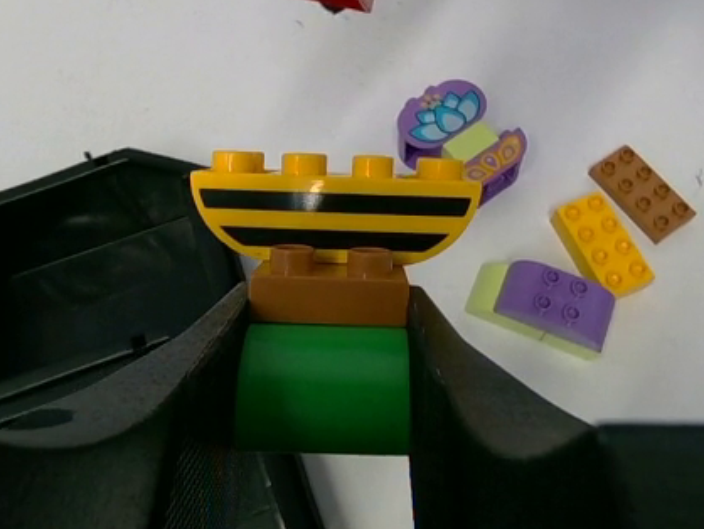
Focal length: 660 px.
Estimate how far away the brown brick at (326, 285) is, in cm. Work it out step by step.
Physical span ≈ 3.1 cm
Edges: (250, 283), (408, 288)
Apparent span = √((408 − 250)² + (288 − 283)²) = 158 px
Depth = focal length × physical span / apparent span = 660 × 3.1 / 158 = 12.9 cm
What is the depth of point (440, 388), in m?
0.089
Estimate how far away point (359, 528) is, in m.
0.354
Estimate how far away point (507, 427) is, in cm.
7.4
